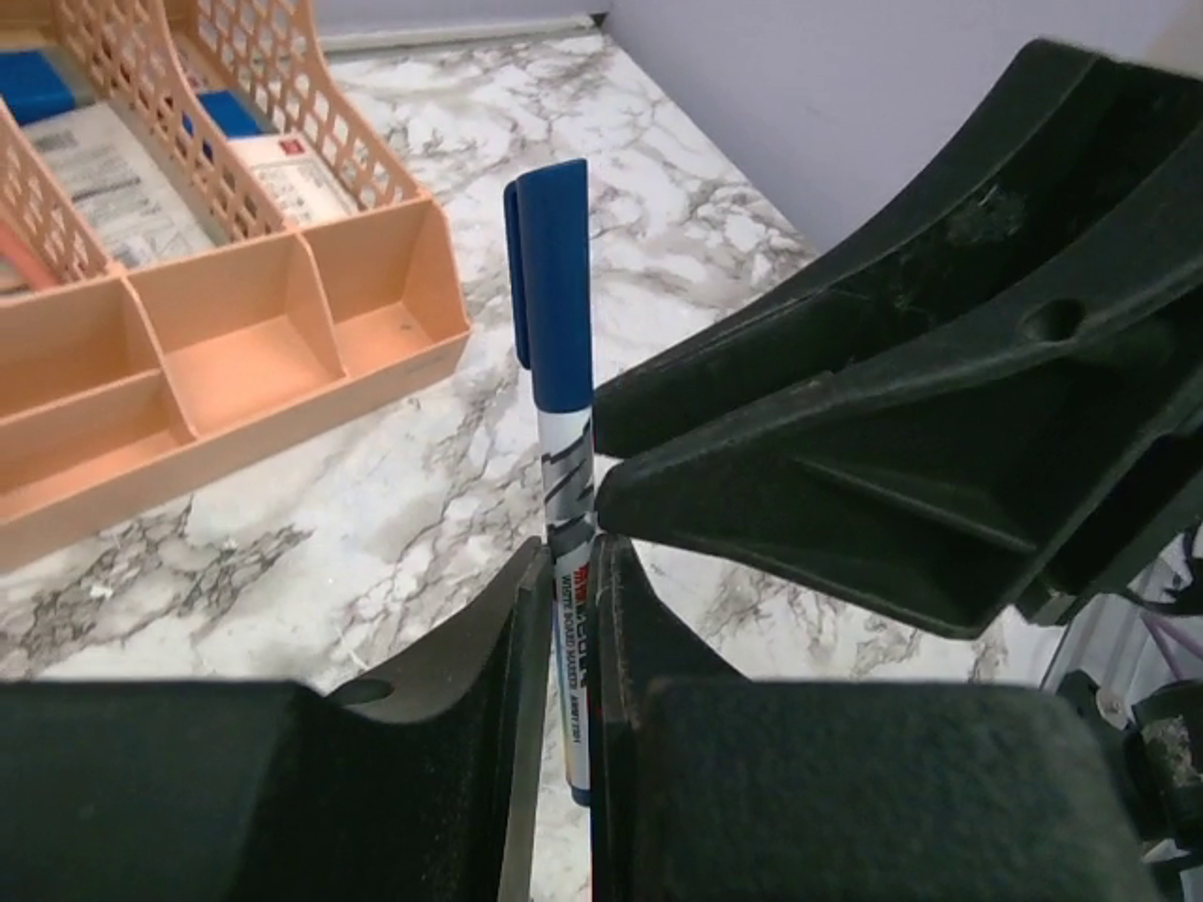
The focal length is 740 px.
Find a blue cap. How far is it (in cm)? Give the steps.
Location: (546, 198)
Edge pixels: (545, 169), (552, 413)
Apparent span = √((552 - 545)² + (413 - 169)²) = 244 px
Physical span ≈ 4.0 cm
Depth = focal length · physical span / apparent span = 740 · 4.0 / 244 = 12.1 cm
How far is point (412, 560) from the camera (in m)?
0.389
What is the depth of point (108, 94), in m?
0.424
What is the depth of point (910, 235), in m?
0.144
